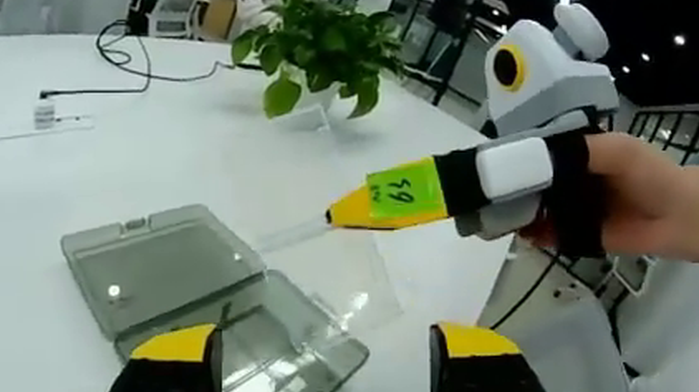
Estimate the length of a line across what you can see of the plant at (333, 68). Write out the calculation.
Physical size ≈ 26.3 cm
Edge pixels: (280, 20), (375, 106)
Apparent size = √((375 - 280)² + (106 - 20)²) = 128 px
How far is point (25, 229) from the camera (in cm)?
25.6
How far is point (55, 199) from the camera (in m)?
0.309
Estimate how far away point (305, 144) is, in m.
0.695
